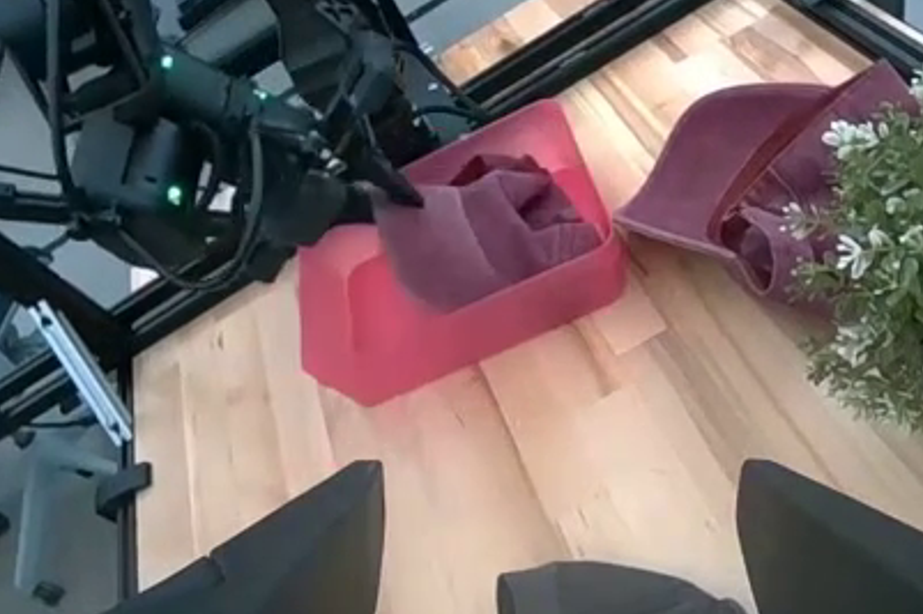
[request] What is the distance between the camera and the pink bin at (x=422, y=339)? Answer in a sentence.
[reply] From the viewpoint of this photo, the pink bin is 53.7 centimeters away.
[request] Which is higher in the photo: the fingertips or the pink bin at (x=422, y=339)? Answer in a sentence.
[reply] The pink bin at (x=422, y=339) is higher in the photo.
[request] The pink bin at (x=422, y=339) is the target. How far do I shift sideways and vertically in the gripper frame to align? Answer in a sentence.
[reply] To line the gripper up with the pink bin at (x=422, y=339) in its own frame, it should move 6.5 centimeters to the left and 11.5 centimeters down.
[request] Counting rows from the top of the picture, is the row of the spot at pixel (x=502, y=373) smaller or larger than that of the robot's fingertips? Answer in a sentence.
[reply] The row number is smaller for the spot at pixel (x=502, y=373).
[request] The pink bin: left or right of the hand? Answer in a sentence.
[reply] Measured against the claw, the pink bin lies left.
